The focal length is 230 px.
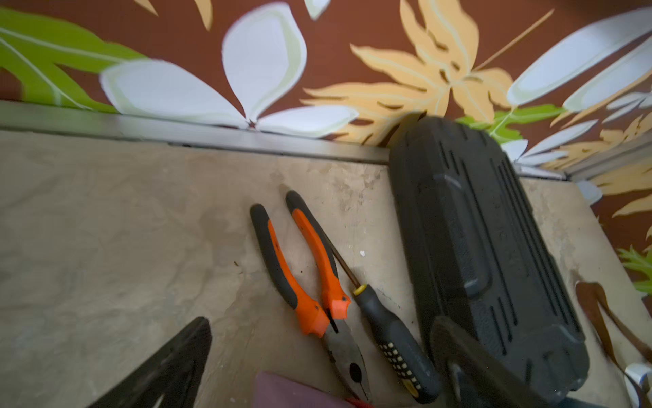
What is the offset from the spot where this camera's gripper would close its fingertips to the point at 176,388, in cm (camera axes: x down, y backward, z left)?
(0.9, 1.7, 5.1)

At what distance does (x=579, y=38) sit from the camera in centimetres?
21.5

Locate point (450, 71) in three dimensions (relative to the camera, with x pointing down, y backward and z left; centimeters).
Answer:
(-12.1, -22.6, -12.5)

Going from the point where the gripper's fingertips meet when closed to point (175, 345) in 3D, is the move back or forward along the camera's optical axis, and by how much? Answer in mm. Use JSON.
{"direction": "back", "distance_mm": 19}

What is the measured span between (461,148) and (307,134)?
168mm

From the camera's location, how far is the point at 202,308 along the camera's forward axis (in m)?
0.160

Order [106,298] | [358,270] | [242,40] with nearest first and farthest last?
[106,298] < [242,40] < [358,270]

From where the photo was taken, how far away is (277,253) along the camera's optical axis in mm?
174

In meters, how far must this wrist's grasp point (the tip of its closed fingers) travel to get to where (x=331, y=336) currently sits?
0.085

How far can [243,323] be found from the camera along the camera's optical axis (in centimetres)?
16.6

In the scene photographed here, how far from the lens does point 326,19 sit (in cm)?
16.6

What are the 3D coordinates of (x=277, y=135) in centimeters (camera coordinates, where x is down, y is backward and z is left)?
(-7.0, -25.8, 5.3)

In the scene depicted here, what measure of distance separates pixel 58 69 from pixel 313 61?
0.612ft

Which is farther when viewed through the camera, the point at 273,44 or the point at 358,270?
the point at 358,270

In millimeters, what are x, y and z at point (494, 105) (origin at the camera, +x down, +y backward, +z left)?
(-113, -286, -214)

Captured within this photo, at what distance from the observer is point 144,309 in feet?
0.484

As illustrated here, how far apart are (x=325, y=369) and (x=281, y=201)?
0.132 meters

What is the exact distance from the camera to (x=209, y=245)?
0.175 m

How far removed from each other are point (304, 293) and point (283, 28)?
0.183 m

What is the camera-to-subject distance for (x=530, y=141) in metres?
0.388

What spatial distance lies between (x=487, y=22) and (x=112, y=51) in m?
0.287

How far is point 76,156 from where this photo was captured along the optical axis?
16.4 centimetres

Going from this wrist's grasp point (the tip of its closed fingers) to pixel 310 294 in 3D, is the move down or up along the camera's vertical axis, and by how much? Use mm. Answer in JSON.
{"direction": "down", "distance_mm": 21}

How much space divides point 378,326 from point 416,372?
4.0 cm

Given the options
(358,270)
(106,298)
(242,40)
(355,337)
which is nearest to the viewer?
(106,298)

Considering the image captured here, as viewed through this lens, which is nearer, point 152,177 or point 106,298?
point 106,298
